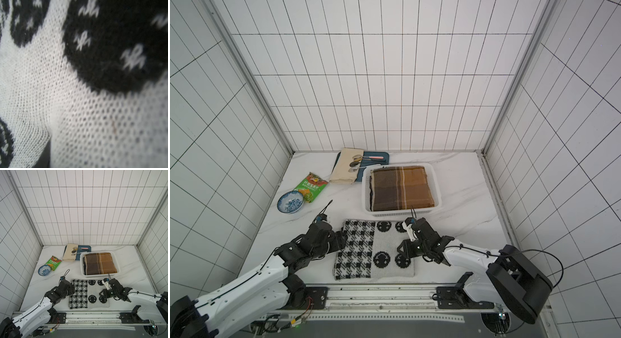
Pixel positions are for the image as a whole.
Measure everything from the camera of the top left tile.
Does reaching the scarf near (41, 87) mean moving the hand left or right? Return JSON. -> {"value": "left"}
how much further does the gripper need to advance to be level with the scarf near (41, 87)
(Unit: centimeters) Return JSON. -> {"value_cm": 0.7}
